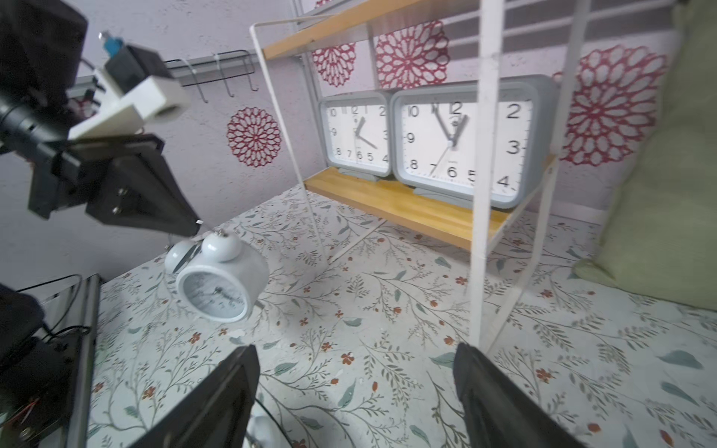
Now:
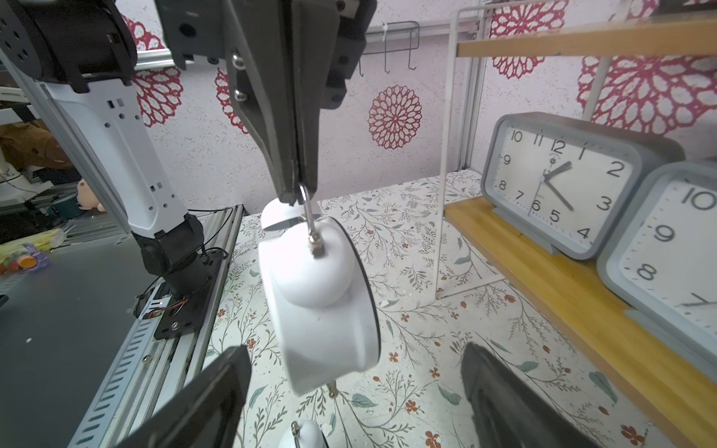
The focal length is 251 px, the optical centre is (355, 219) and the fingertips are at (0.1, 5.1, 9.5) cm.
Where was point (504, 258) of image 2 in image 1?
[352, 195]
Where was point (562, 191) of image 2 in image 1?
[367, 138]
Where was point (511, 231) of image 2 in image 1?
[352, 179]
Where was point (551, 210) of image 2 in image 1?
[367, 153]
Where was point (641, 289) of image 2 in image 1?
[415, 176]
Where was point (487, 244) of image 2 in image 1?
[340, 192]
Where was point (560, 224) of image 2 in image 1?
[374, 161]
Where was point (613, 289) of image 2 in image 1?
[405, 182]
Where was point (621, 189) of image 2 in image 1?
[387, 122]
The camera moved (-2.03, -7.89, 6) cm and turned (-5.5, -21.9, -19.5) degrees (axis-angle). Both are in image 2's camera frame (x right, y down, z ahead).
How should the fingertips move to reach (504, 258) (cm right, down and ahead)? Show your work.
In image 1: (352, 195)
Lens distortion: small
With the camera's turn undone = (352, 195) rotated by (5.5, 21.9, 19.5) degrees = (465, 185)
Shift in y = 185 - 258 = -73 px
Pixels from centre = 185 - 219 = -34 px
Depth = (focal length × move down - pixels from centre × move ahead) / shift = (251 × (-7.89) - (-34) × 6) / (-73) = (-1980.39 - (-204)) / (-73) = -1776.39 / (-73) = 24.3 cm
Right of the camera ≈ 14.4 cm
Down from the camera ≈ 3.6 cm
Offset = (right, down, depth) - fingertips = (14.4, 3.6, 24.3) - (0.1, 5.1, 9.5) = (14.3, -1.5, 14.8) cm
Between the fingers? no
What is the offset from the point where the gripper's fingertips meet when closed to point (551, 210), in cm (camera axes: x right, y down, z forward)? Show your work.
In image 1: (367, 153)
Lens distortion: small, but non-square pixels can throw off triangulation
Estimated depth ≈ 25.4 cm
Right of the camera = (x - centre x) × depth / focal length = (551 - 355) × 25.4 / 251 = 19.8 cm
Down from the camera = (y - centre y) × depth / focal length = (210 - 219) × 25.4 / 251 = -0.9 cm
Offset = (right, down, depth) - fingertips = (19.8, -0.9, 25.4) - (0.1, 5.1, 9.5) = (19.7, -6.0, 15.9) cm
Between the fingers? no
